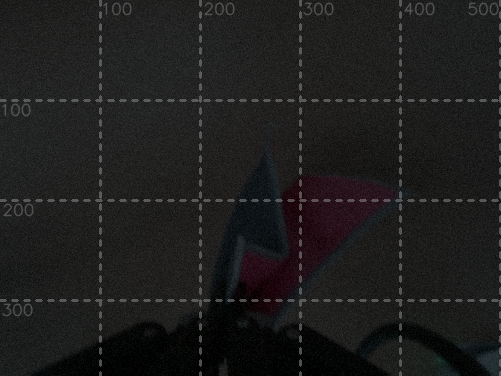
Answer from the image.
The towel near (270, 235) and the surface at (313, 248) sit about 0.028 meters from each other.
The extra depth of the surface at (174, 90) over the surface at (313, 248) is 0.327 meters.
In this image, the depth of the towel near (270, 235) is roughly 0.181 meters.
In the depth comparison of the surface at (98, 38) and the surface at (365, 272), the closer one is the surface at (98, 38).
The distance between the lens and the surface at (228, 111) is 0.514 meters.
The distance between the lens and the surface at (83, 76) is 0.518 meters.
